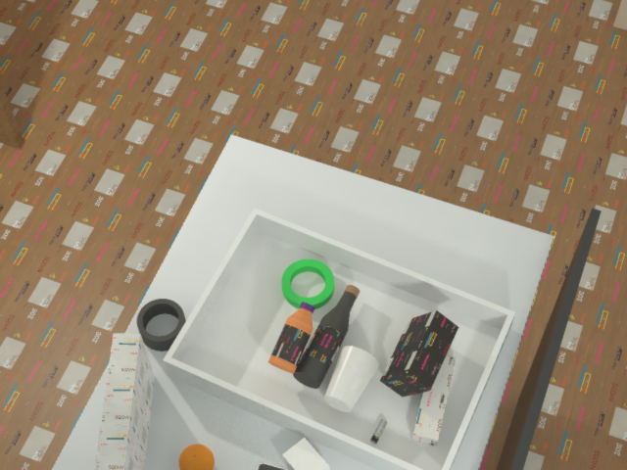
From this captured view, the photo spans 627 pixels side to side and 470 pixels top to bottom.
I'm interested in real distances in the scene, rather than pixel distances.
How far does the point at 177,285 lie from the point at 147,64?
1681 mm

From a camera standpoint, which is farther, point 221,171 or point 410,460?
point 221,171

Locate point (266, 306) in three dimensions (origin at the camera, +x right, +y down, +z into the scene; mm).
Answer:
(-99, 153, 2291)

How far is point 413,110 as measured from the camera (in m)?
3.70

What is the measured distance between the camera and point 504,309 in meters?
2.20

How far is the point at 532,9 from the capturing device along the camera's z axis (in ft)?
12.90

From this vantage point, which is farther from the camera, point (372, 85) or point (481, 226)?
point (372, 85)

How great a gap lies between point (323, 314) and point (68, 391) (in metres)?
1.20

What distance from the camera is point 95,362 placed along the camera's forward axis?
126.58 inches

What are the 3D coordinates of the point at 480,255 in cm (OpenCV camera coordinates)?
(36.5, 4.4, 235.5)

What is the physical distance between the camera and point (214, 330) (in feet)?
7.43

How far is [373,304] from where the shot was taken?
2292 mm

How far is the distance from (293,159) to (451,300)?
0.52m

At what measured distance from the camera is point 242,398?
2119 mm

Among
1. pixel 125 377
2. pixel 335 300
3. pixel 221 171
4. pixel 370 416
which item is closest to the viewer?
pixel 125 377

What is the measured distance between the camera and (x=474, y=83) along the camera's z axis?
3.75 metres

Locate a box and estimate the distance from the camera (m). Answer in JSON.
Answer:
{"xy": [434, 405], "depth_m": 2.130}

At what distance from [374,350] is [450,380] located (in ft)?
0.57
